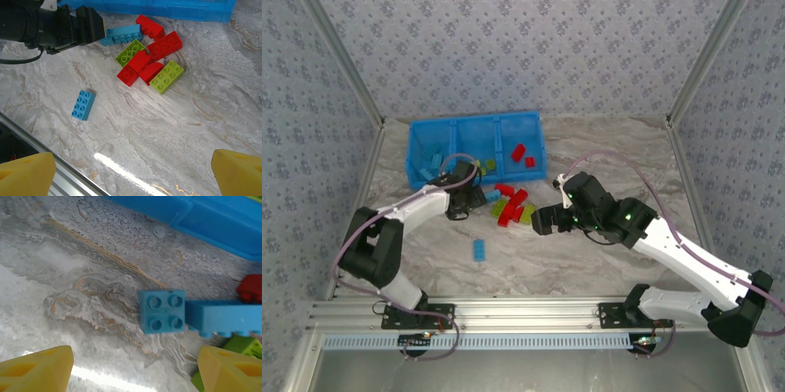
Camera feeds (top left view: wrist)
[request] Would the gripper still be short of the lone blue brick @ (83, 105) after advancing 10 centimeters in the direction it points? Answer in JSON.
[reply] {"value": true}
[request] How far to the side of the end effector does the lone blue brick @ (83, 105) lie, in cm? Answer in JSON. Positive means left.
[reply] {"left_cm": 10.6}
